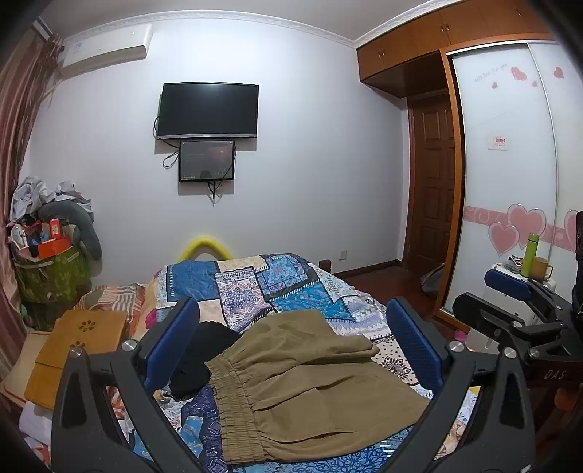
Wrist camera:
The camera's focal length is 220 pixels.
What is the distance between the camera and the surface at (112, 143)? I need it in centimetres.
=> ~112.1 centimetres.
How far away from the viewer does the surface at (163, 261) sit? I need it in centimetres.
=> ~147.1 centimetres.
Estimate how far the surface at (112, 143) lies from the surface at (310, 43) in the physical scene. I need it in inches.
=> ~75.0 inches.
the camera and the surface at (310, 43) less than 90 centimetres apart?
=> No.
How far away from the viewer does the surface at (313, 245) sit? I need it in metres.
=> ~1.983 metres.
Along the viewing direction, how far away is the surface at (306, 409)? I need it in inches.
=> ~9.8 inches.
